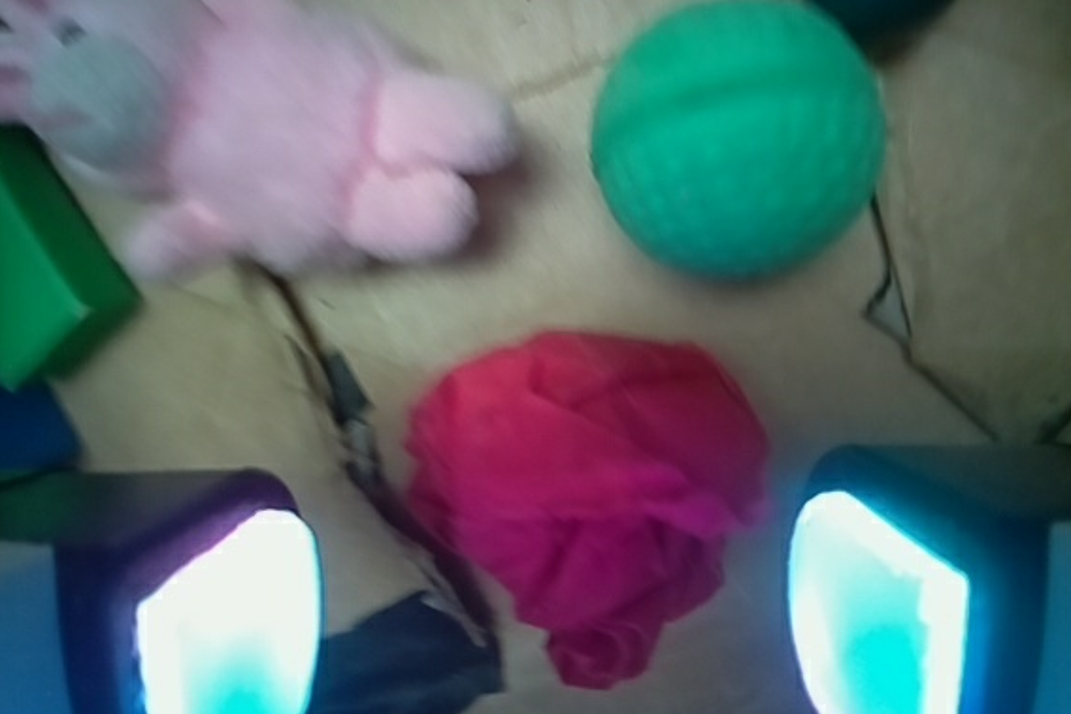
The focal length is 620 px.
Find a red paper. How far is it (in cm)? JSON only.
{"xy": [591, 494], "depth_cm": 6.7}
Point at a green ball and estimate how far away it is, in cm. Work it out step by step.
Location: (738, 138)
Opposite edges: (613, 212), (863, 57)
Size in the image = √((863 - 613)² + (212 - 57)²) = 294 px
Actual size ≈ 3.7 cm
Distance from the camera = focal length · actual size / size in the image = 620 · 3.7 / 294 = 7.8 cm
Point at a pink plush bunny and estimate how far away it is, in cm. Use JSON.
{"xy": [274, 113], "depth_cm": 8.8}
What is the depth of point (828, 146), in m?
0.073
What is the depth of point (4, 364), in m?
0.115
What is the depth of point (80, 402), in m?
0.129
